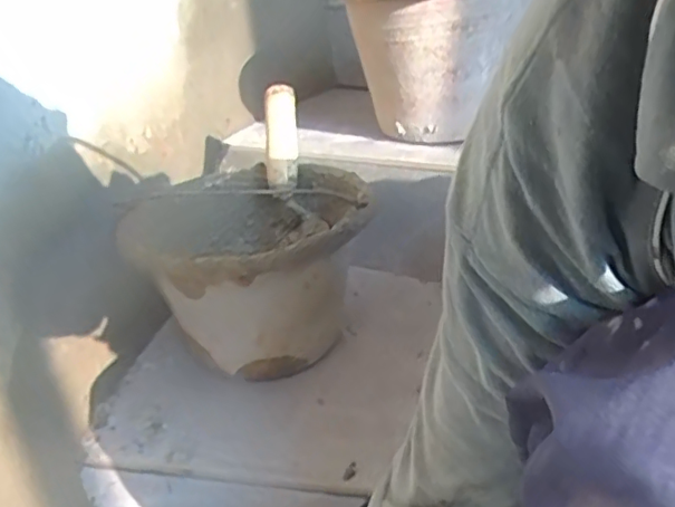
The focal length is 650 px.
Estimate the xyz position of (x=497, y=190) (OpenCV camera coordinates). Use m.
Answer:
(0.063, -0.025, 0.259)

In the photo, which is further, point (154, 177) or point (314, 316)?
point (154, 177)

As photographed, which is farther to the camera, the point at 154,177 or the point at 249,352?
the point at 154,177

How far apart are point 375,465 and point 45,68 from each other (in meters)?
0.423

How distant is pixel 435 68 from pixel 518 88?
0.549 meters

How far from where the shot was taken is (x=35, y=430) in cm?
56.6

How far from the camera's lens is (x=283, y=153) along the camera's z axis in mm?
746

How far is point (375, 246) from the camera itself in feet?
2.602

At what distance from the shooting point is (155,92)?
77.1 centimetres

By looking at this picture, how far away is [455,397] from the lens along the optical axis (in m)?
0.318

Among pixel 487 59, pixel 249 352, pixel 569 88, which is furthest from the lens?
pixel 487 59

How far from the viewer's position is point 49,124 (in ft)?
2.018

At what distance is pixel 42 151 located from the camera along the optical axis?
23.56 inches

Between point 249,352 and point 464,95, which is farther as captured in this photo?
point 464,95

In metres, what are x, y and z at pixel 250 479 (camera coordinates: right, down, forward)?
(-0.074, 0.193, 0.556)

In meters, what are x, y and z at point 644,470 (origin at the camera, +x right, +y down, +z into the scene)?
(0.079, 0.056, 0.168)

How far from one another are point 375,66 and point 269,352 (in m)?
0.410

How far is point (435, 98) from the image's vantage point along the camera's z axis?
78.3cm

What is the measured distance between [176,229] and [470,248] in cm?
52.9

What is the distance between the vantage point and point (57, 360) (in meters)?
0.608

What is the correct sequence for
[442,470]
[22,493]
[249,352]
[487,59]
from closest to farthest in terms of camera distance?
1. [442,470]
2. [22,493]
3. [249,352]
4. [487,59]

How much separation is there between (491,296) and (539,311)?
24 millimetres
